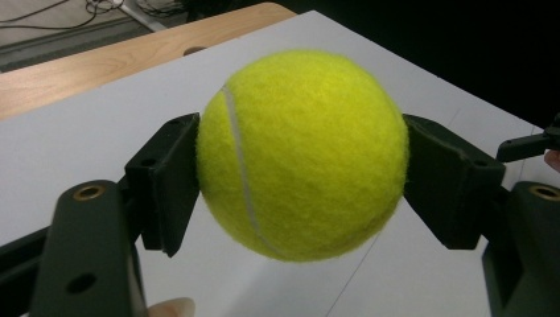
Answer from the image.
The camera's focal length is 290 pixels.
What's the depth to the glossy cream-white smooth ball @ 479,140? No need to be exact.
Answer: No glossy cream-white smooth ball in view
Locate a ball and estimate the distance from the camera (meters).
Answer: 303,155, 0.06 m
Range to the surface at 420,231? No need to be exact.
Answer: Approx. 0.25 m
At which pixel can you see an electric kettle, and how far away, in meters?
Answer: Not visible
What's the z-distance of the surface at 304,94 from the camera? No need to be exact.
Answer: Approx. 0.06 m
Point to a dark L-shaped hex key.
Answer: Not visible
